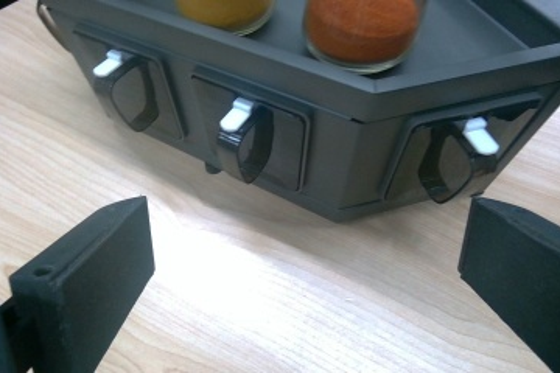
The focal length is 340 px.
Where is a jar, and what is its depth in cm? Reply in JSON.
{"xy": [360, 31], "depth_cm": 16.3}
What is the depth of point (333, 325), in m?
0.225
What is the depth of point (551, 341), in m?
0.069
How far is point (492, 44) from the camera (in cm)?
20.3
